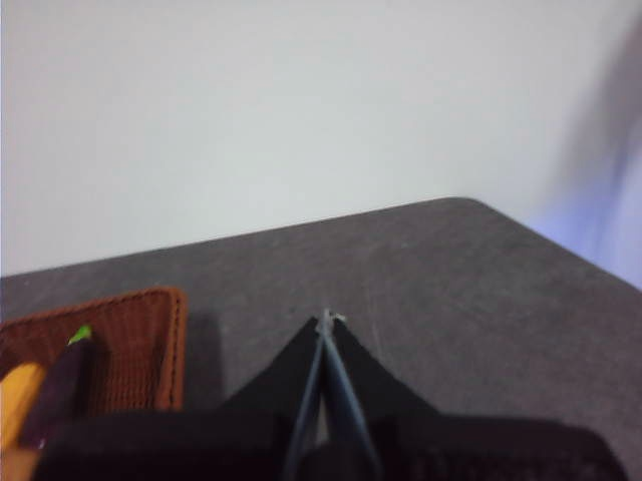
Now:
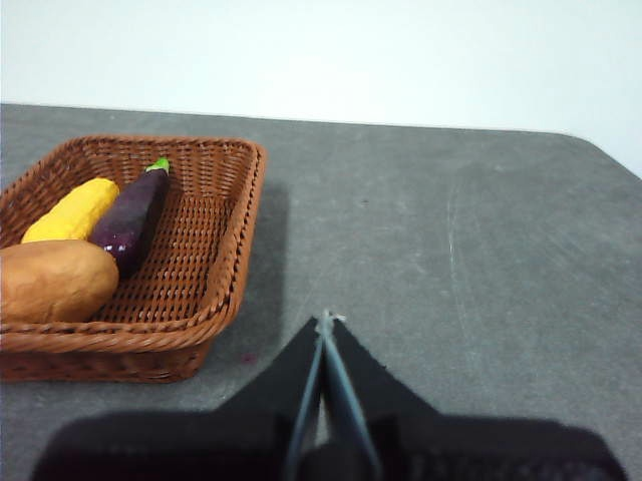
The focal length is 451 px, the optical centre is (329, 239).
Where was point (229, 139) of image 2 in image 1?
[147, 290]
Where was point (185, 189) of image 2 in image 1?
[111, 350]
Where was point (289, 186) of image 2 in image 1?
[216, 314]
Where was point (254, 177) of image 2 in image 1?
[176, 325]
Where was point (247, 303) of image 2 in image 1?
hidden
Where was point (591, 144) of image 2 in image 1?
[477, 201]
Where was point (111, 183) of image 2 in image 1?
[35, 368]
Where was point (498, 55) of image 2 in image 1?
[378, 147]
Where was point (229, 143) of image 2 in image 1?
[147, 294]
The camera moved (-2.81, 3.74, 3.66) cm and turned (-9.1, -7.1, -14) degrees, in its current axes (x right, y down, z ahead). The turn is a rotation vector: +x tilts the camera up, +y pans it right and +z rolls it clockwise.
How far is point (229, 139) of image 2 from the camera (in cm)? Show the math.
In image 1: (147, 290)
Lens distortion: small
Without the rotation = (147, 290) rotated by (9.1, 7.1, 14) degrees = (210, 181)
Shift in y = 181 - 139 = 42 px
Pixels from centre = 181 - 239 = -58 px
Depth = (focal length * move down - pixels from centre * move ahead) / shift = (451 * 3.74 - (-58) * 3.66) / 42 = (1686.74 - (-212.28)) / 42 = 1899.02 / 42 = 45.2 cm
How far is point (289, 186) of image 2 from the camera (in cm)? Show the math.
In image 1: (216, 314)
Lens distortion: small
Without the rotation = (216, 314) rotated by (9.1, 7.1, 14) degrees = (269, 220)
Shift in y = 220 - 186 = 34 px
Pixels from centre = 220 - 239 = -19 px
Depth = (focal length * move down - pixels from centre * move ahead) / shift = (451 * 3.74 - (-19) * 3.66) / 34 = (1686.74 - (-69.54)) / 34 = 1756.28 / 34 = 51.7 cm
